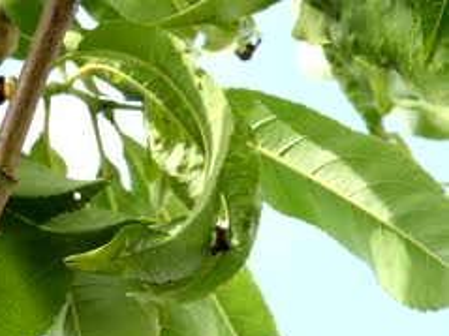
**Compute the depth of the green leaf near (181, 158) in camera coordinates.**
0.604 m.

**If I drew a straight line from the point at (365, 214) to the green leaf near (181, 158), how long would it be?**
0.065 m.

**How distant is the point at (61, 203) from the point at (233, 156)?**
0.046 m.

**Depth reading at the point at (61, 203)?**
0.585 m.

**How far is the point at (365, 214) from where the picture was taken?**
0.638 m.

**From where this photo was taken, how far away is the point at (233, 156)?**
0.575 m.

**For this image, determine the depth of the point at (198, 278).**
0.573 m.

